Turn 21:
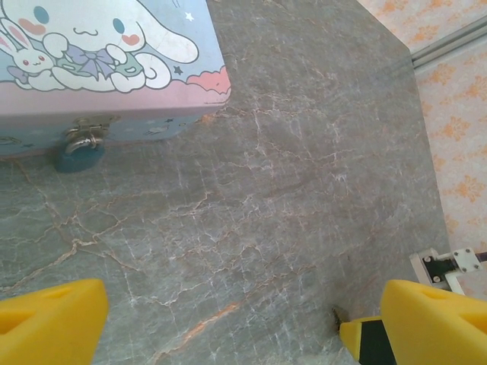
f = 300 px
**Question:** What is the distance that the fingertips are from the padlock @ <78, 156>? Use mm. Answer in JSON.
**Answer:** {"value_mm": 134}

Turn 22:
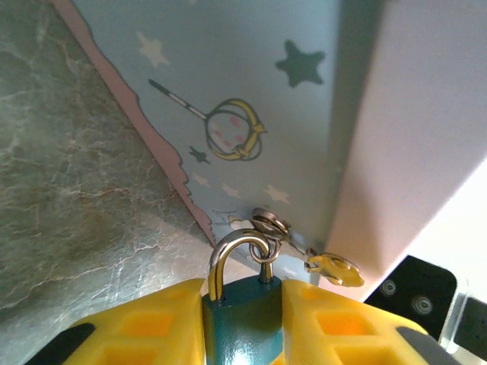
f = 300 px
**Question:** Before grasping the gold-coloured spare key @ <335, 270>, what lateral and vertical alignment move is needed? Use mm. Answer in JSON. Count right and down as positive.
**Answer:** {"right_mm": 24, "down_mm": -17}

